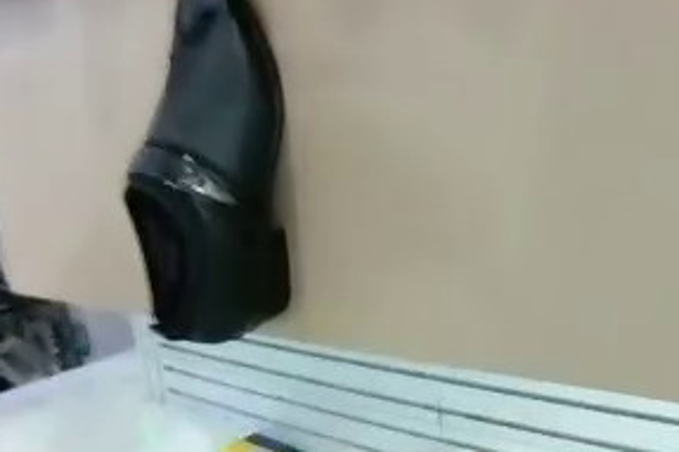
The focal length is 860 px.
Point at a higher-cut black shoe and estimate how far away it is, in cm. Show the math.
Pixel: (199, 190)
Opposite edges: (138, 155), (278, 149)
Span in pixels = √((278 - 138)² + (155 - 149)²) = 140 px
Physical span ≈ 9.8 cm
Distance = focal length · physical span / span in pixels = 860 · 9.8 / 140 = 60.2 cm
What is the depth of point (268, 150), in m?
0.582
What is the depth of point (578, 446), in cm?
68.1
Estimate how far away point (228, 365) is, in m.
0.968
